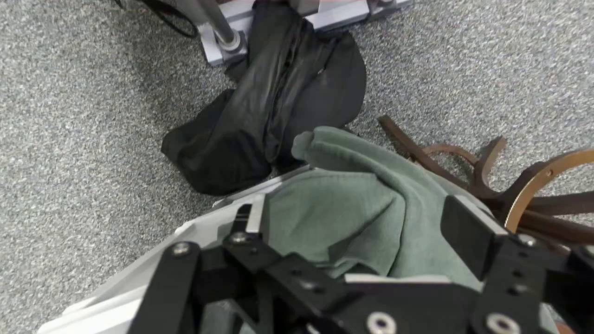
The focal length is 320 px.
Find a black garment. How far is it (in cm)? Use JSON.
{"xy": [279, 106], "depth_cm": 80.6}
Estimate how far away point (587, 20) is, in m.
0.962
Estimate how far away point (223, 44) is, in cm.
82.7
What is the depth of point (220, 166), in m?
0.859
